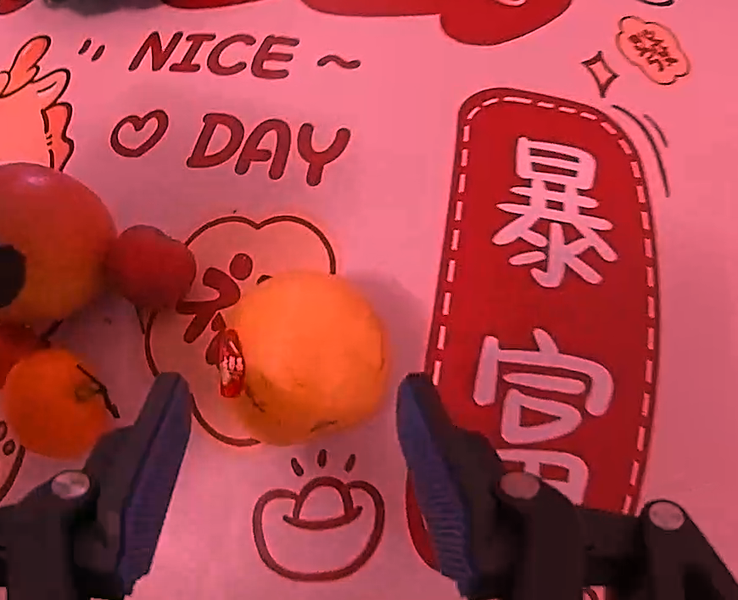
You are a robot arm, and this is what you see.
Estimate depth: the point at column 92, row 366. 186 mm
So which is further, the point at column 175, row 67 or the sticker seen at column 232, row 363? the point at column 175, row 67
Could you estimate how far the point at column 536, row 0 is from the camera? 257 mm
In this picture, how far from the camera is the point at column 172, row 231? 206 mm
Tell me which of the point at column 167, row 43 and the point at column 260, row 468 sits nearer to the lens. the point at column 260, row 468
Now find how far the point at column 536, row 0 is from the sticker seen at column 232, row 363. 263 mm
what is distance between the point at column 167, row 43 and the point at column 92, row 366 181 mm
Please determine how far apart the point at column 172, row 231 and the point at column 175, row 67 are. 101 mm
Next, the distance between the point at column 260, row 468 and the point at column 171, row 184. 128 mm
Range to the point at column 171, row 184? 214 mm
